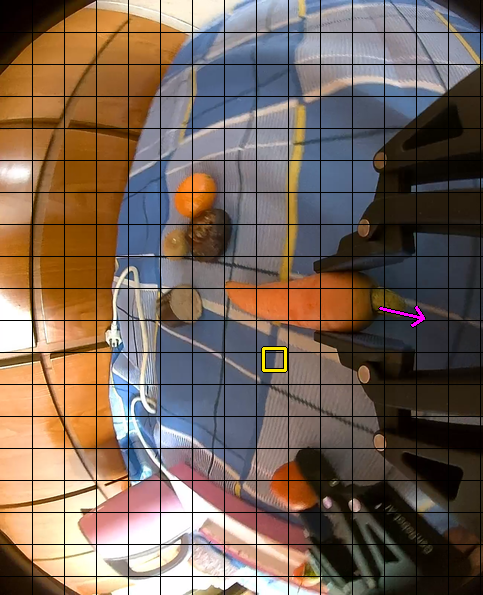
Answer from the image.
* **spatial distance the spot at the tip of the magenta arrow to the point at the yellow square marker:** 9.9 cm
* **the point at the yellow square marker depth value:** 15.3 cm
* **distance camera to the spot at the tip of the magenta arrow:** 9.0 cm
